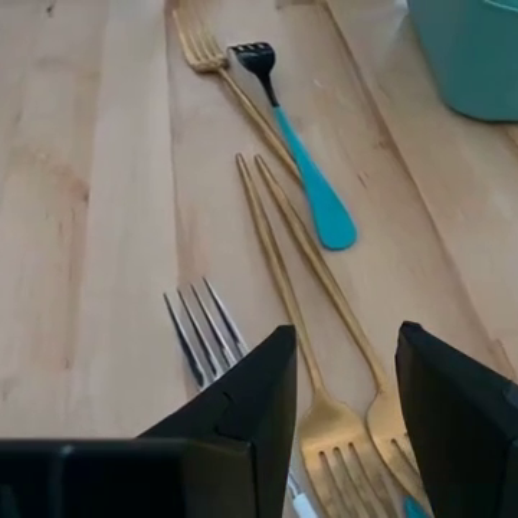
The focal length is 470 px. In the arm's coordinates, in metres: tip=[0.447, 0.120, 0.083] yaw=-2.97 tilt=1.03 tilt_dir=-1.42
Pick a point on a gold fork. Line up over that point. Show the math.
Gold fork: pixel (334, 443)
Spot straight below the gripper: (328, 454)
Offset right in the picture ≈ 0.003 m
Offset up in the picture ≈ 0.004 m
Picture right, in the arm's axes = (cos(yaw), sin(yaw)) = (cos(-2.97), sin(-2.97)) = (-0.985, -0.171)
Picture up, in the arm's axes = (-sin(yaw), cos(yaw)) = (0.171, -0.985)
Move = offset right * picture right + offset up * picture up = 0.003 * (-0.985, -0.171) + 0.004 * (0.171, -0.985) = (-0.002, -0.004) m
New position = tip + move = (0.447, 0.120) + (-0.002, -0.004) = (0.445, 0.116) m
Distance to move = sqrt((-0.002)^2 + (-0.004)^2) = 0.004 m
Already lined up (within 0.02 m)? 0.004 < 0.02, so yes
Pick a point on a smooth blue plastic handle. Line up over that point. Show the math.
Smooth blue plastic handle: pixel (334, 225)
Spot straight below the gripper: (328, 454)
Offset right in the picture ≈ 0.006 m
Offset up in the picture ≈ 0.117 m
Picture right, in the arm's axes = (cos(yaw), sin(yaw)) = (cos(-2.97), sin(-2.97)) = (-0.985, -0.171)
Picture up, in the arm's axes = (-sin(yaw), cos(yaw)) = (0.171, -0.985)
Move = offset right * picture right + offset up * picture up = 0.006 * (-0.985, -0.171) + 0.117 * (0.171, -0.985) = (0.014, -0.116) m
New position = tip + move = (0.447, 0.120) + (0.014, -0.116) = (0.461, 0.004) m
Distance to move = sqrt(0.014^2 + (-0.116)^2) = 0.117 m
Already lined up (within 0.02 m)? 0.117 >= 0.02, so no
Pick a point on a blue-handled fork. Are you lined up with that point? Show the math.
Blue-handled fork: pixel (255, 55)
Spot straight below the gripper: (328, 454)
Offset right in the picture ≈ -0.044 m
Offset up in the picture ≈ 0.249 m
Picture right, in the arm's axes = (cos(yaw), sin(yaw)) = (cos(-2.97), sin(-2.97)) = (-0.985, -0.171)
Picture up, in the arm's axes = (-sin(yaw), cos(yaw)) = (0.171, -0.985)
Move = offset right * picture right + offset up * picture up = -0.044 * (-0.985, -0.171) + 0.249 * (0.171, -0.985) = (0.086, -0.238) m
New position = tip + move = (0.447, 0.120) + (0.086, -0.238) = (0.533, -0.118) m
Distance to move = sqrt(0.086^2 + (-0.238)^2) = 0.253 m
Lined up (within 0.02 m)? 0.253 >= 0.02, so no
